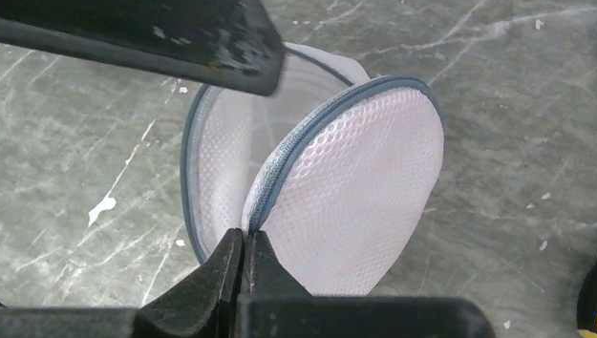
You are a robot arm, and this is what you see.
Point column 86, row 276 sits 350 mm from the camera.
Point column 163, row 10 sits 85 mm from the camera.
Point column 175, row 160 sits 369 mm from the camera.
